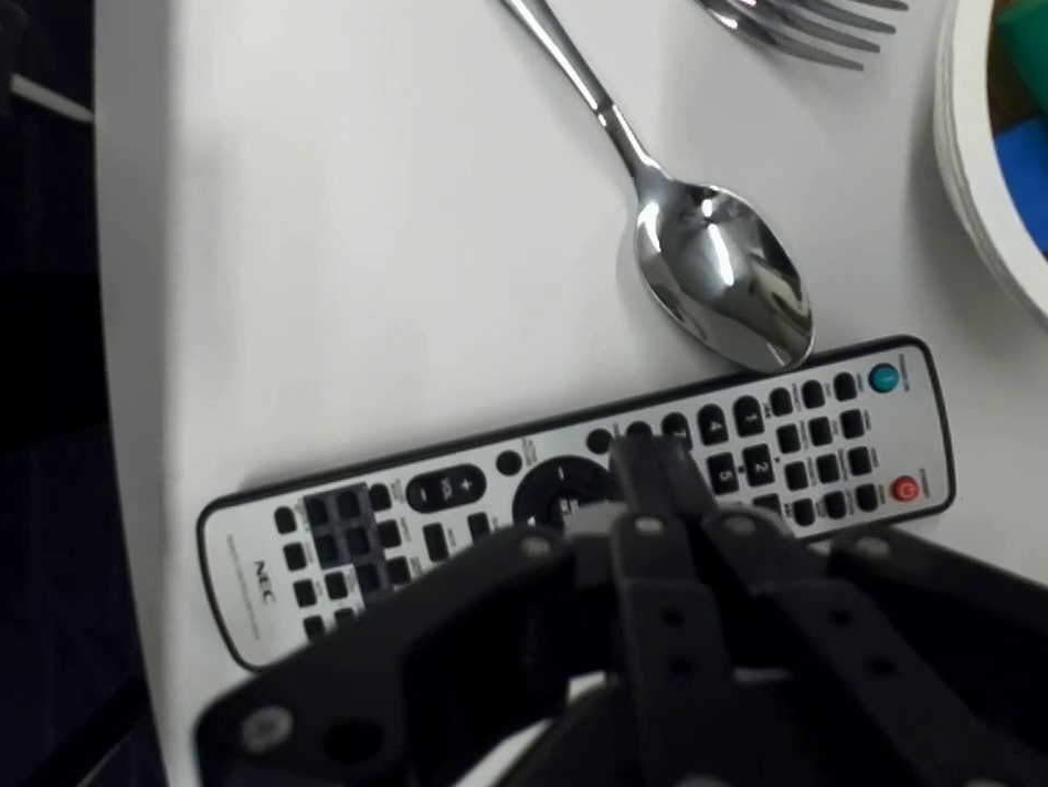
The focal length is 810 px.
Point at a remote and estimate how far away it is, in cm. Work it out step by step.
Position in the image: (504, 488)
Edges: (206, 588), (946, 418)
Size in the image = √((946 − 206)² + (588 − 418)²) = 759 px
Physical size ≈ 20.7 cm
Distance from the camera = focal length × physical size / size in the image = 810 × 20.7 / 759 = 22.1 cm
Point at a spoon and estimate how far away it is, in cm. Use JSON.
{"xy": [724, 276], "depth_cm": 21.1}
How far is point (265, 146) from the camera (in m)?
0.232
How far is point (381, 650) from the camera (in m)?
0.097
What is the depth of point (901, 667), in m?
0.088
